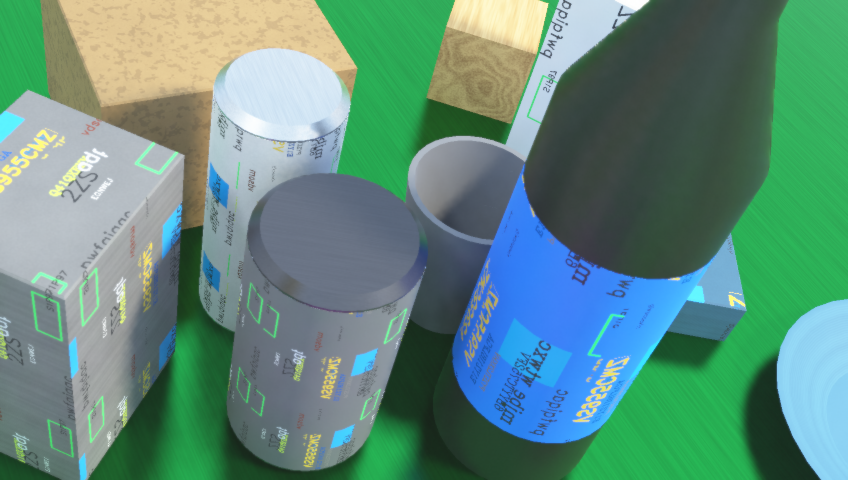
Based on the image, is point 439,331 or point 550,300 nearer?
point 550,300

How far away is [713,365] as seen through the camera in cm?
51.8

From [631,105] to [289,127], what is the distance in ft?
0.435

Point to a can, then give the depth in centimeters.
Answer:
[320,317], 34.5 centimeters

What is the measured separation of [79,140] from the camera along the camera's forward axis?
14.01 inches

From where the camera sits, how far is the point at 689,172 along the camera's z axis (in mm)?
306

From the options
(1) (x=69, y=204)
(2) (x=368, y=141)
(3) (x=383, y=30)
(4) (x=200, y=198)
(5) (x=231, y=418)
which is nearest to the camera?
(1) (x=69, y=204)

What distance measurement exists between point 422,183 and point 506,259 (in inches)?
4.37

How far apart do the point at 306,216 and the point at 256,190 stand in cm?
4.1

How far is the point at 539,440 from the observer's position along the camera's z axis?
0.416m

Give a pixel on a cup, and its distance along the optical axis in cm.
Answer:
[467,205], 49.7 cm

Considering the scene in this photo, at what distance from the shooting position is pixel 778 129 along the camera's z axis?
666 millimetres

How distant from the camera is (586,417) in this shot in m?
0.407

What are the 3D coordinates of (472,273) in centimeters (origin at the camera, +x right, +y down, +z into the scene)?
(2.2, 1.5, 44.9)

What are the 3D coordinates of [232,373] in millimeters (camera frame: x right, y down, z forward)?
(-79, 55, 412)

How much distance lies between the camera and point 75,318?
1.070 ft

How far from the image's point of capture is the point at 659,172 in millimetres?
306

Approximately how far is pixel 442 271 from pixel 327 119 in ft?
0.340

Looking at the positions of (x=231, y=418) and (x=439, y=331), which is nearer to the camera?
(x=231, y=418)
